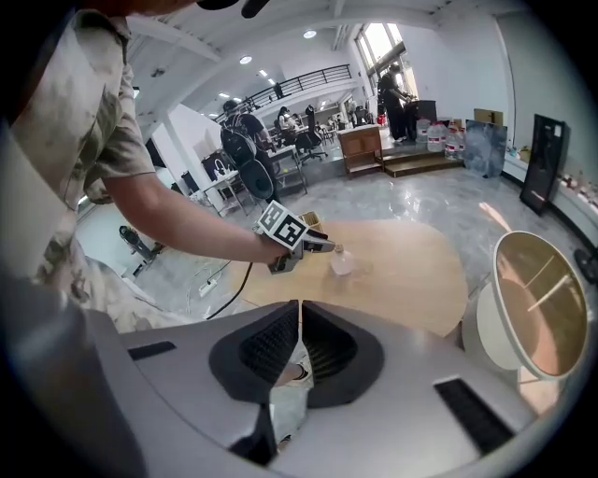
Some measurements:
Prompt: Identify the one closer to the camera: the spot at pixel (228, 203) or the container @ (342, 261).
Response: container @ (342, 261)

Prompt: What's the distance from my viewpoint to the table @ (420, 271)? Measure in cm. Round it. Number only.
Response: 37

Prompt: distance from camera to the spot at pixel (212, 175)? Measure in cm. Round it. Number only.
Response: 275

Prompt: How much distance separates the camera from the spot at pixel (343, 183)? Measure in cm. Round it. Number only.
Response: 224

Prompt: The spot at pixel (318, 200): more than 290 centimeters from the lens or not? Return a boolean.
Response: false

